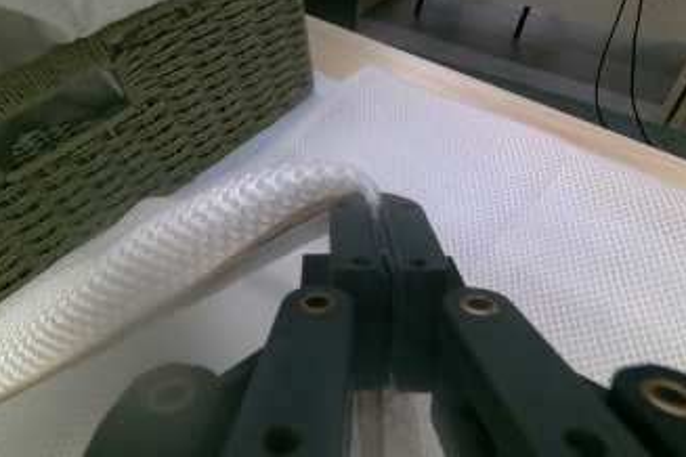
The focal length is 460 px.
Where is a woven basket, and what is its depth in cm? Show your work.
Pixel: (204, 57)
Edges: (28, 65), (122, 211)
Span in the image = √((122 − 28)² + (211 − 65)²) = 174 px
Real span ≈ 10.6 cm
Depth = focal length × real span / span in the image = 460 × 10.6 / 174 = 28.0 cm
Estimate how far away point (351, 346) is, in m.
0.07
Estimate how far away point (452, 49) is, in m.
1.69
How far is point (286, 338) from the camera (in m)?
0.07
